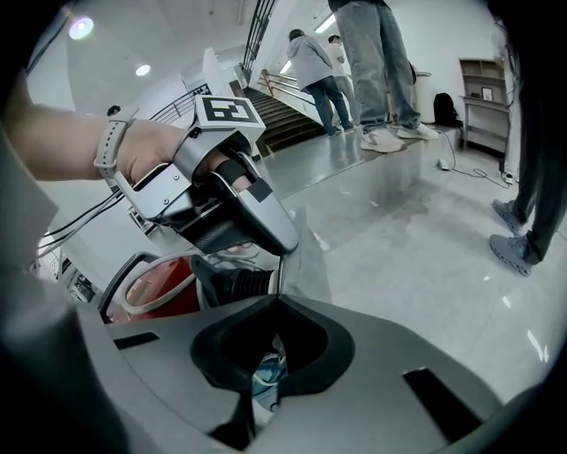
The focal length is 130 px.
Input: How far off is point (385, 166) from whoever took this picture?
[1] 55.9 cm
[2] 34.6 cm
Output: [1] 55.9 cm
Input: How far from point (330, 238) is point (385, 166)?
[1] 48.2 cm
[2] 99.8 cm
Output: [1] 48.2 cm
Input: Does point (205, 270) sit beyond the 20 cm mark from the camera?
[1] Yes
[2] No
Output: [2] No
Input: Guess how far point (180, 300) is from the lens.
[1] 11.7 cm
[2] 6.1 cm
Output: [1] 11.7 cm
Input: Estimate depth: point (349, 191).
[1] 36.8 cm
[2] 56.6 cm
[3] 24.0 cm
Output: [2] 56.6 cm
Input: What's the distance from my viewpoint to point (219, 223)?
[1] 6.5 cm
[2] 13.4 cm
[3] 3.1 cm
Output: [2] 13.4 cm
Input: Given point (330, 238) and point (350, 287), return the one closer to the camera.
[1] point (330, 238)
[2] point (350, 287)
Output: [2] point (350, 287)
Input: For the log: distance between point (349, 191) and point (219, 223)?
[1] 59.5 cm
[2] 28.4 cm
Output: [1] 59.5 cm
